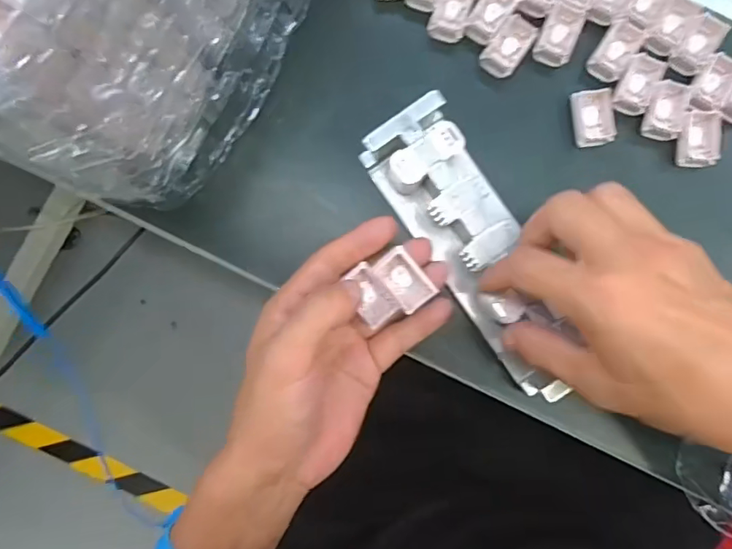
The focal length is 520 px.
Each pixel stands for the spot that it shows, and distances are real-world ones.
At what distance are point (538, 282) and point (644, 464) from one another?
190 mm

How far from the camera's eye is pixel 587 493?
1.343 ft

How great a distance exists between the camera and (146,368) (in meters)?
1.138

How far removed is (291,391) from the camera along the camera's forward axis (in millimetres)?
246

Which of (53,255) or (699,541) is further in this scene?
(53,255)

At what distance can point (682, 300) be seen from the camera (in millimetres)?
214

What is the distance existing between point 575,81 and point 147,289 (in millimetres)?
961

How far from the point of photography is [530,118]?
35.0 cm

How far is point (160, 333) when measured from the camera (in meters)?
1.114

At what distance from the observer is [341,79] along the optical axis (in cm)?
35.3

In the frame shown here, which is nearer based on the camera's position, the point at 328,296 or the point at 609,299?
the point at 609,299

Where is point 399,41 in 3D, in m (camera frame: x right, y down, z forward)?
(0.023, -0.157, 0.348)

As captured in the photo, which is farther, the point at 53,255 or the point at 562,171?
the point at 53,255

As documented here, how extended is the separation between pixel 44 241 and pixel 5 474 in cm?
73.9

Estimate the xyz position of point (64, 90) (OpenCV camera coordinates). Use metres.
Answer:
(-0.122, -0.075, 0.212)

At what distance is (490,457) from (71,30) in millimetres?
383

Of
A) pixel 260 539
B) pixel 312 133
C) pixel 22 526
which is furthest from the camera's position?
pixel 22 526

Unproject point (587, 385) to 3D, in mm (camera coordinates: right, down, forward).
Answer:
(105, 52, 243)

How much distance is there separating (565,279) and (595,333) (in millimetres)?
27

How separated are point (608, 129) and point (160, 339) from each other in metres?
1.015

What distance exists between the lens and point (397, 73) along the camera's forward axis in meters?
0.352

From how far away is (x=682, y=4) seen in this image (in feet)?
1.106

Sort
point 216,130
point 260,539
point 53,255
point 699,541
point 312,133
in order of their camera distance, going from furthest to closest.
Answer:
point 53,255, point 699,541, point 312,133, point 216,130, point 260,539
